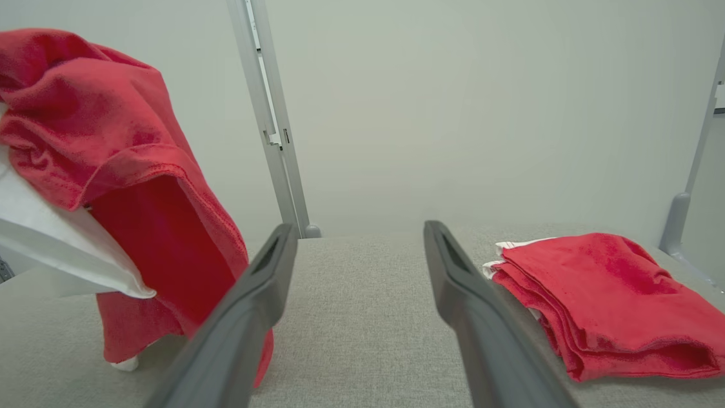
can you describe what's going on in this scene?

a gripper's two fingers point out over a gray, fabric-like surface with a pale panel behind it. on the right there's a folded stack of red cloth, and on the left more red fabric is draped or held up along with something white. metal-looking strips run along the back panel.

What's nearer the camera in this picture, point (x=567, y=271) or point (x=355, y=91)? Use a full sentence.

In the depth comparison of point (x=567, y=271) and point (x=355, y=91), the closer one is point (x=567, y=271).

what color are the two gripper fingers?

dark gray

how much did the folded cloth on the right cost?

can't tell from the photo

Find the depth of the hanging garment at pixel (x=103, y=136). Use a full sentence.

In camera coordinates, the hanging garment at pixel (x=103, y=136) has a depth of 168 millimeters.

